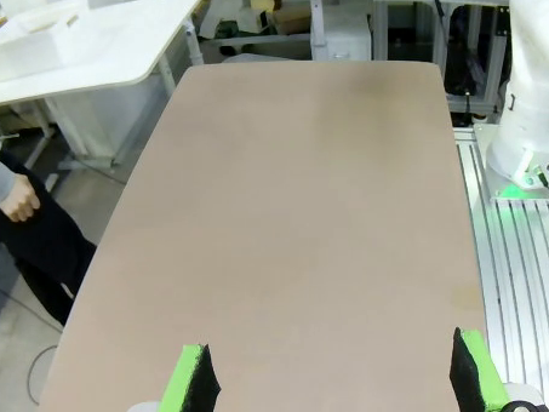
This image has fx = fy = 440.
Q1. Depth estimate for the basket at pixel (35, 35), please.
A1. 3.7 ft

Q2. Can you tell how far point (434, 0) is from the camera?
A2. 5.4 ft

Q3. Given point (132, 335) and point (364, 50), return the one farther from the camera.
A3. point (364, 50)

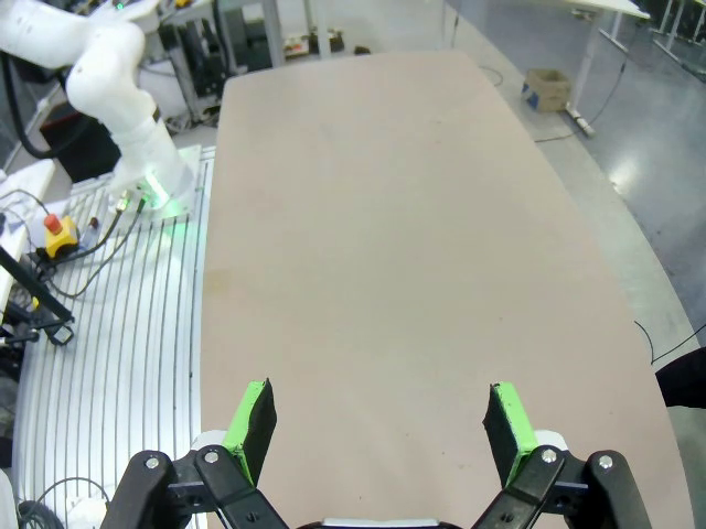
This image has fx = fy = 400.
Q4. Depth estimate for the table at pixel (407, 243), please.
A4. 1.8 ft

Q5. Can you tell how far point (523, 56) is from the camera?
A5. 8.5 ft

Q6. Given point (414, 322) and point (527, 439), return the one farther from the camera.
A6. point (414, 322)

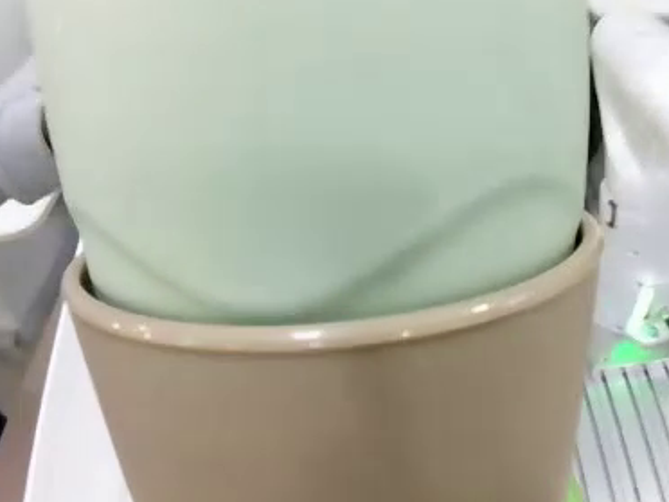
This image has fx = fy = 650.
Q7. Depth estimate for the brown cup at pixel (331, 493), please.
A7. 0.2 ft

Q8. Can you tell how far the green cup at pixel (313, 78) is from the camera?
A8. 0.2 ft

